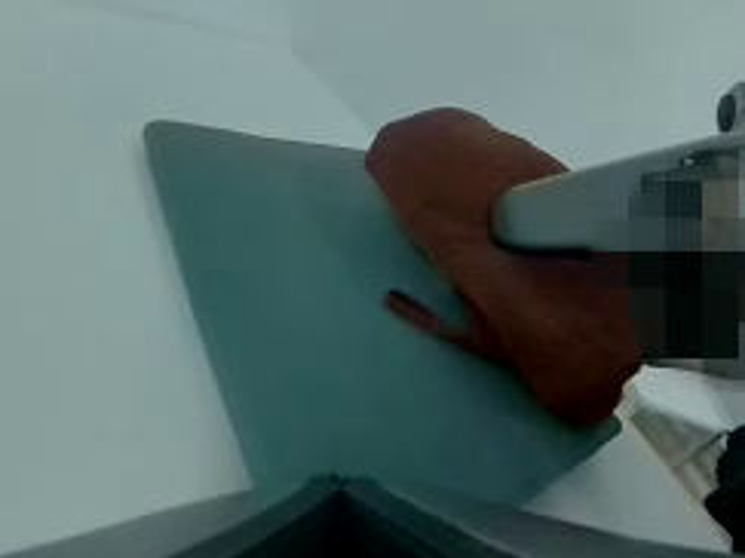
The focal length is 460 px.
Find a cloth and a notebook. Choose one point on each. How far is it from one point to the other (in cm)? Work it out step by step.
Cloth: pixel (476, 234), depth ≈ 19.0 cm
Notebook: pixel (295, 329), depth ≈ 17.1 cm
Gap across the image ≈ 8.2 cm
Depth gap = 19.0 − 17.1 = 1.9 cm
Straight-line distance = √(gap across the image² + depth gap²) = √(8.2² + 1.9²) = 8.4 cm
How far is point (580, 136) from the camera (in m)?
0.858
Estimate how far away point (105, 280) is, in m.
0.162
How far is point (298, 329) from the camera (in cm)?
17.1
